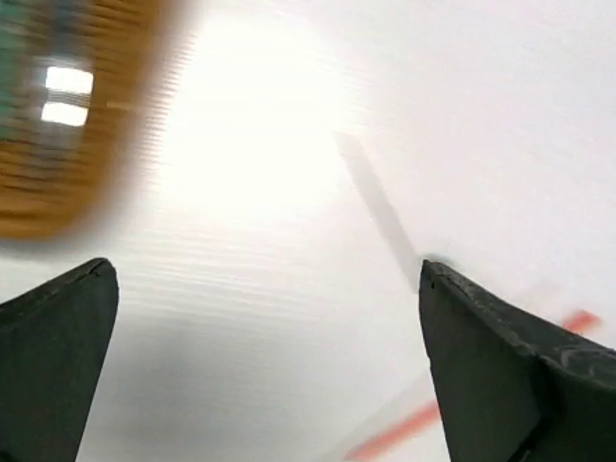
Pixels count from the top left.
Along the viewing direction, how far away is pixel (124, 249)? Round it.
0.30 metres
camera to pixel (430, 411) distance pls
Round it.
0.35 metres
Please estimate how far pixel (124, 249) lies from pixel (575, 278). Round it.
0.29 metres
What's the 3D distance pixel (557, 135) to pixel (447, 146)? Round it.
0.08 metres
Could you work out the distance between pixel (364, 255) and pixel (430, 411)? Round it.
0.11 metres
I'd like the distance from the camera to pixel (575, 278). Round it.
0.38 metres
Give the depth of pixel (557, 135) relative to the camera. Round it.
0.37 metres
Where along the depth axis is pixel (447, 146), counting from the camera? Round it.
0.35 metres
